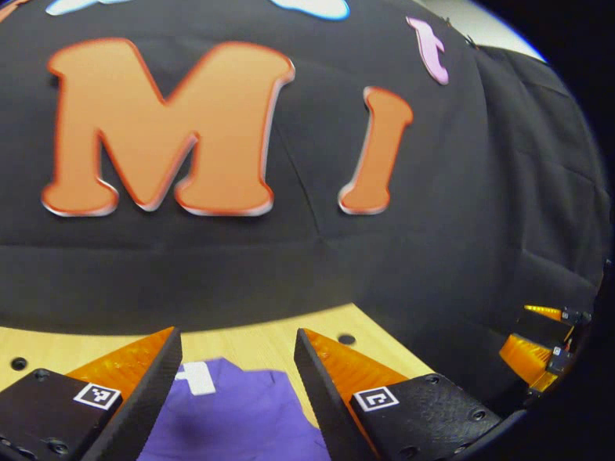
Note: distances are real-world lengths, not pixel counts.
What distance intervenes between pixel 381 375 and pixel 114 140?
0.40 m

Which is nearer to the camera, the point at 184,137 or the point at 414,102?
the point at 184,137

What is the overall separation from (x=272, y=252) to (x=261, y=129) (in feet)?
0.88

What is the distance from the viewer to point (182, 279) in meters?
0.44

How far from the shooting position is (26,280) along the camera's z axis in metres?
0.25

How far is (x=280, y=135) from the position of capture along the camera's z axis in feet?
1.17

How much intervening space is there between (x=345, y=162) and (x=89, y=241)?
48.3 centimetres

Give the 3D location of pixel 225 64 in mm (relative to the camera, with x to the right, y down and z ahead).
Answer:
(-97, -278, 277)

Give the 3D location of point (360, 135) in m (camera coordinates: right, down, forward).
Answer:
(0.108, -0.196, 0.429)

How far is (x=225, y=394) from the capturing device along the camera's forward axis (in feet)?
1.27

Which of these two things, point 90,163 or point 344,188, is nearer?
point 90,163

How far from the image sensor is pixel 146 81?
0.773ft

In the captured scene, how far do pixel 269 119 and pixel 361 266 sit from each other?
0.46 m

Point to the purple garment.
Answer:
(238, 434)

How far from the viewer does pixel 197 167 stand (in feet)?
1.09

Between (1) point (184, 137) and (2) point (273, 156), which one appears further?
(2) point (273, 156)

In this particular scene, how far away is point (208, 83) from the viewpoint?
281 mm

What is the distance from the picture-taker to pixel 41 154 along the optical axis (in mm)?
199
